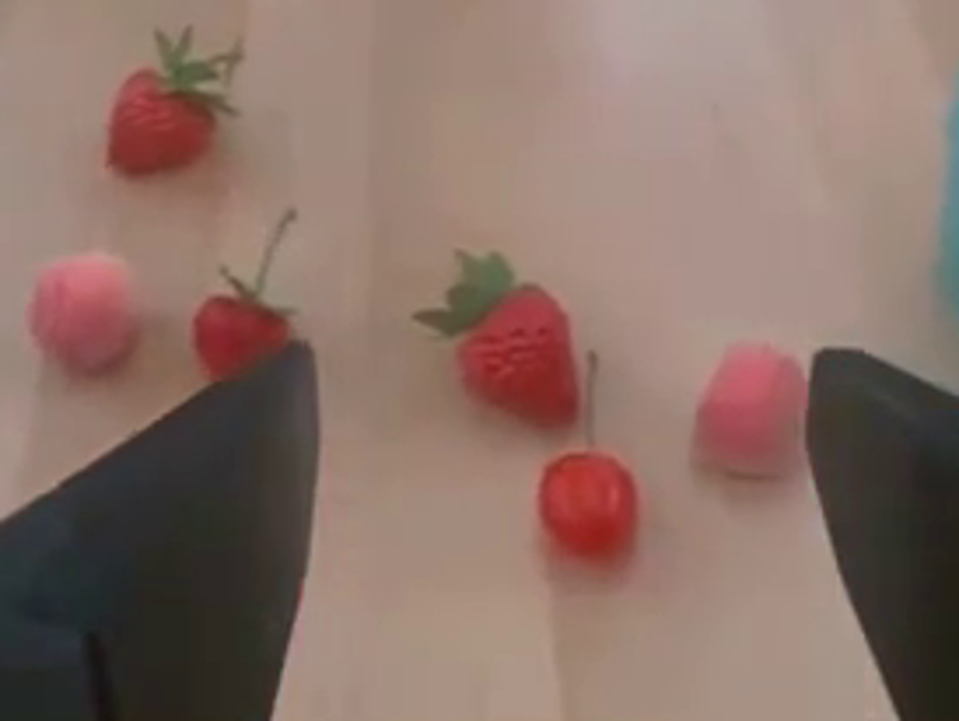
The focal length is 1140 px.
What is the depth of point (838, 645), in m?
0.263
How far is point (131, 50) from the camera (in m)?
0.420
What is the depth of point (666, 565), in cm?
27.9
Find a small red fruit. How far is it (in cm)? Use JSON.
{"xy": [582, 502], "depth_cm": 27.2}
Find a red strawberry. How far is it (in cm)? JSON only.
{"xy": [519, 344], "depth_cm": 29.4}
